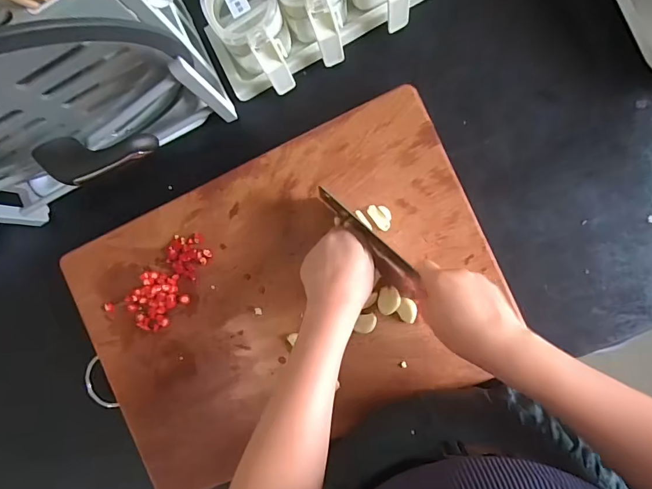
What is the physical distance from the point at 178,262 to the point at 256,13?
0.948 feet

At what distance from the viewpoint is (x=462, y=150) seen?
49.4 centimetres

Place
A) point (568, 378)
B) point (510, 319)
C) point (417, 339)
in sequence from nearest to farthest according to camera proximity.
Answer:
point (568, 378)
point (510, 319)
point (417, 339)

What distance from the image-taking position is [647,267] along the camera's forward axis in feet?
1.54

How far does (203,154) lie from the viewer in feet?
1.78

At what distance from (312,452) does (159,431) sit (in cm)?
27.2

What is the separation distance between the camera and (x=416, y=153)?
473mm

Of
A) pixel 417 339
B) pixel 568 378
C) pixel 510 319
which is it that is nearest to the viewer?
pixel 568 378

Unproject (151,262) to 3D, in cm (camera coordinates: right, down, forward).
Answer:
(-22.1, 2.4, 51.6)

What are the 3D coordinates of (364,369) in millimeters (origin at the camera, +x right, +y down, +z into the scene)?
(45, 146, 472)

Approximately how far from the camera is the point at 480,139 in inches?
19.39

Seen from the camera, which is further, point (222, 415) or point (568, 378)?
point (222, 415)

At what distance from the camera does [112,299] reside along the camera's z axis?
515 millimetres

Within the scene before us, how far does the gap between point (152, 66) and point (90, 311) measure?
31.6cm

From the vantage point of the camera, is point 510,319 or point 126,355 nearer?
point 510,319

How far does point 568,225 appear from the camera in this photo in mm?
479

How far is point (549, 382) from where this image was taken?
0.32 metres

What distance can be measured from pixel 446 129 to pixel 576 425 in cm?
33.8

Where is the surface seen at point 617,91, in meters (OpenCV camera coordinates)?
(0.332, -0.173, 0.476)

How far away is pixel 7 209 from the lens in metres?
0.49

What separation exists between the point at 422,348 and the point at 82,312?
16.81 inches

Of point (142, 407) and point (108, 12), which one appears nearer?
point (108, 12)

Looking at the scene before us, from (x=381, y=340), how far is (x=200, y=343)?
0.721 feet
